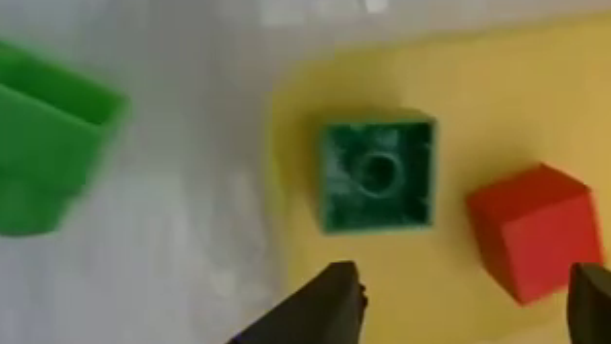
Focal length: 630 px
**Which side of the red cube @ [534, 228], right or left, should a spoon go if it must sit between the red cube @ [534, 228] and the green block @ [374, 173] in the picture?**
left

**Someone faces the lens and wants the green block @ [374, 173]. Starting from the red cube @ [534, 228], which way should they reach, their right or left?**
right

